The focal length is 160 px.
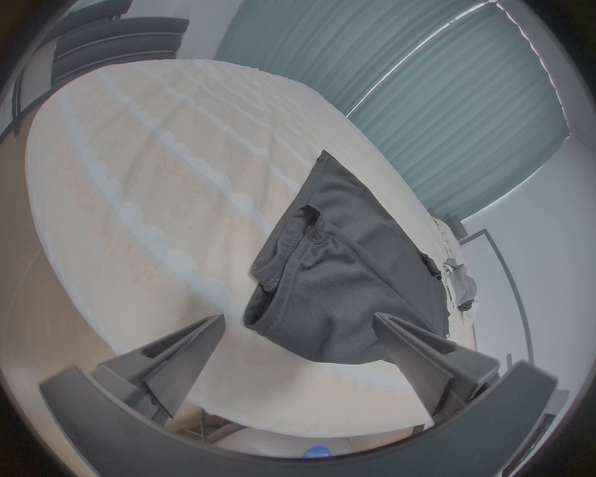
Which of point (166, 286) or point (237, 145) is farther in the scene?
point (237, 145)

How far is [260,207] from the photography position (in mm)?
156

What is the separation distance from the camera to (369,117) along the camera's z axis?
3.716 feet

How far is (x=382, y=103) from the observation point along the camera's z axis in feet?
3.308

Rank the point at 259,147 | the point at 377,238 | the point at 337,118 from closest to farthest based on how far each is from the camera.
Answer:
the point at 259,147 < the point at 377,238 < the point at 337,118

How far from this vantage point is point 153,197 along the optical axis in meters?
0.097

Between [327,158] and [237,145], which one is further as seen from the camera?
[327,158]

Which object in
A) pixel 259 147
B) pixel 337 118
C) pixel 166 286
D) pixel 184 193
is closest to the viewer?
pixel 166 286

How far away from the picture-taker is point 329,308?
0.148 meters

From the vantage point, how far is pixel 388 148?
4.079ft

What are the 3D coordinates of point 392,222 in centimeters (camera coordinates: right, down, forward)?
(22.1, -3.7, 34.4)

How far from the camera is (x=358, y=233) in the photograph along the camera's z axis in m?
0.234

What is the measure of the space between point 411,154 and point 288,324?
5.614 ft

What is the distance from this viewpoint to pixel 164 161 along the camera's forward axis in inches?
4.44

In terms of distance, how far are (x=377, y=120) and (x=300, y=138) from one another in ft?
4.460

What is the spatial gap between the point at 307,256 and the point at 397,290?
17.4 cm

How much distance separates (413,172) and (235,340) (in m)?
1.806

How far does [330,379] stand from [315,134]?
45.6cm

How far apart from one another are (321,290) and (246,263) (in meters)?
0.076

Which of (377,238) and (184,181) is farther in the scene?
(377,238)

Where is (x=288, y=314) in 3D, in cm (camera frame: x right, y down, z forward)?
(-0.8, 6.1, 12.3)

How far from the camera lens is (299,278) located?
14.6 centimetres

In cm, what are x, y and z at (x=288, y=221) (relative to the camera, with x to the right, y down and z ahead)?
(-1.0, -1.7, 16.8)
